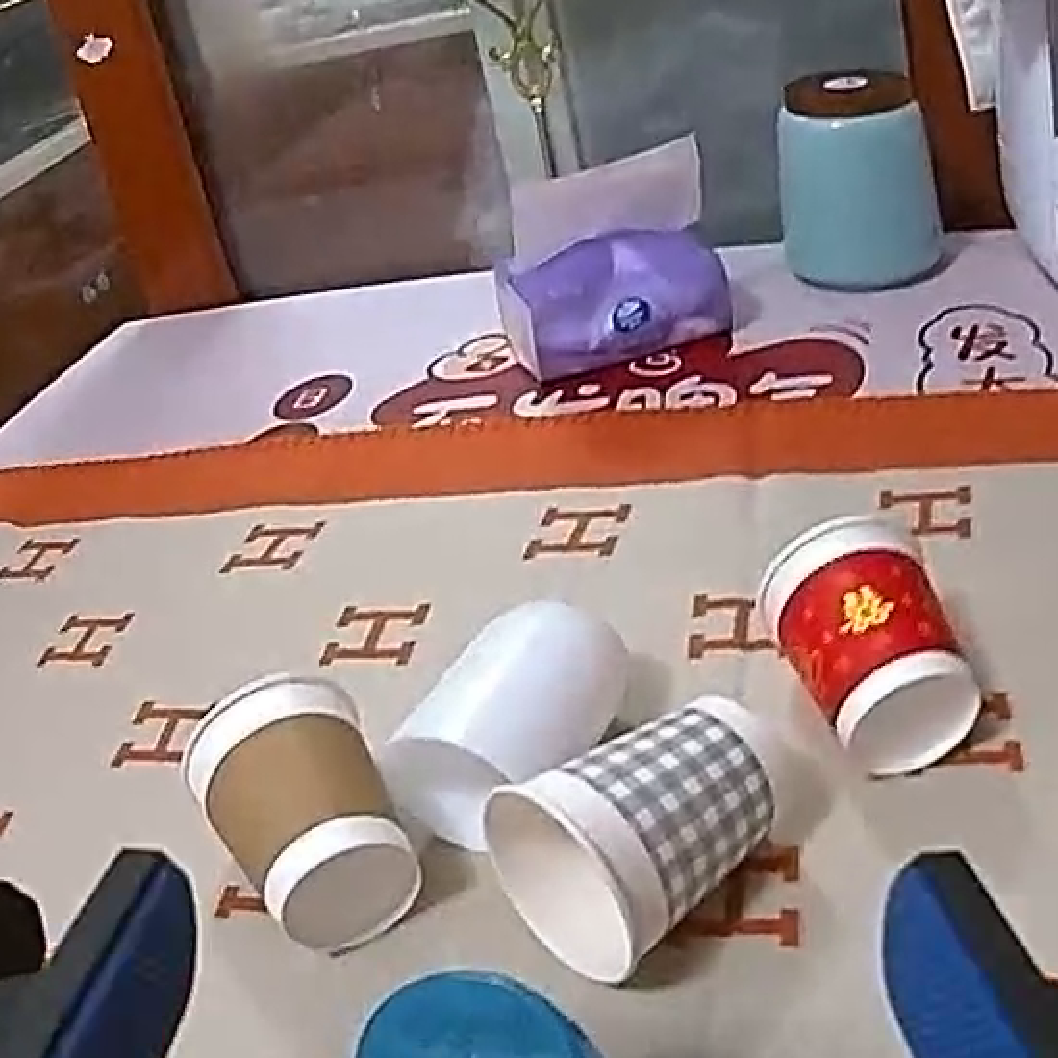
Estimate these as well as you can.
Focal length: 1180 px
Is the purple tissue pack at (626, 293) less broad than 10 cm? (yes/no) Yes
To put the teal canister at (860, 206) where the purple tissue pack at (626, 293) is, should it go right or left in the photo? Left
